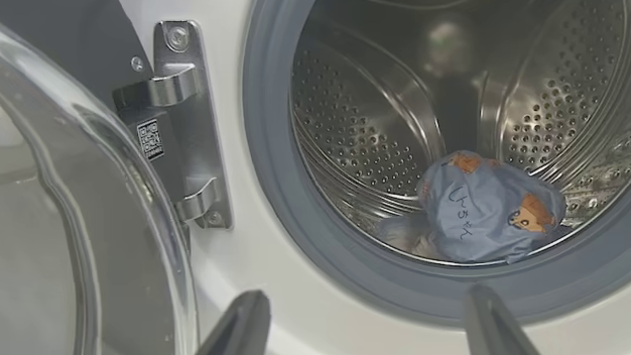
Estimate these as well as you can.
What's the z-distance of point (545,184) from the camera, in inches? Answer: That's 19in.
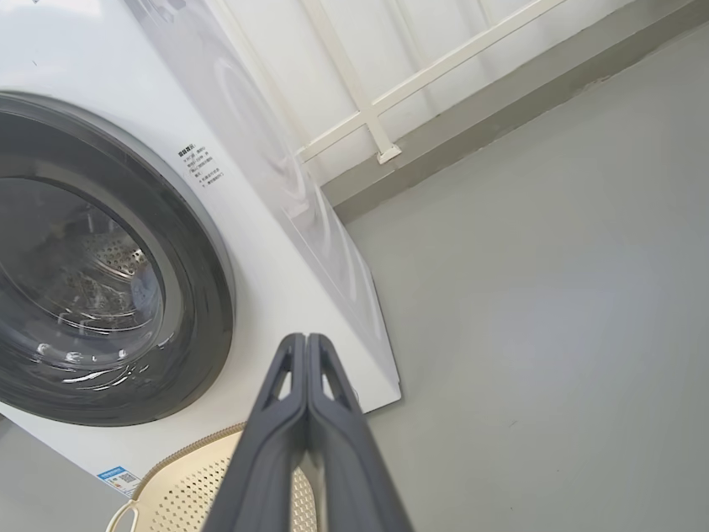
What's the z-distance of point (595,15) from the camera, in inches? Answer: That's 47in.
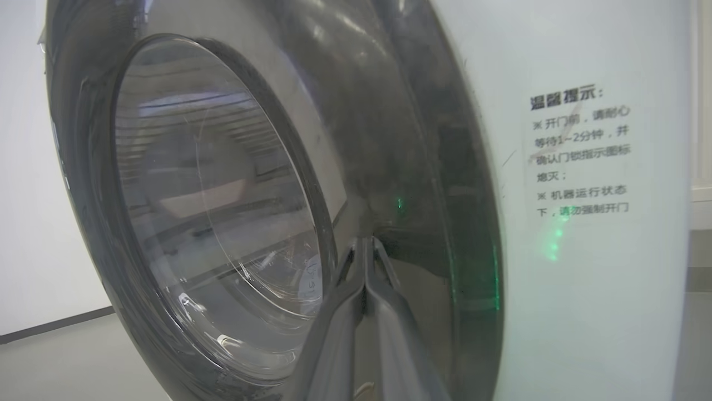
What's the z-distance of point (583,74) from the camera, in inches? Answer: That's 3in.
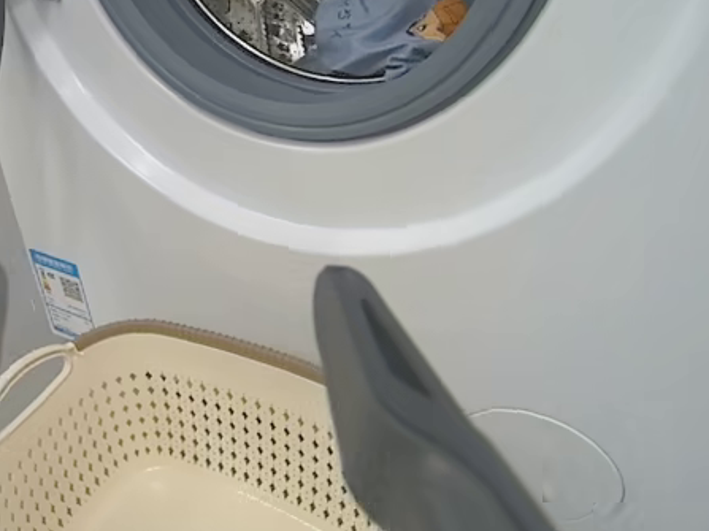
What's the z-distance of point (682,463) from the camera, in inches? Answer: That's 20in.
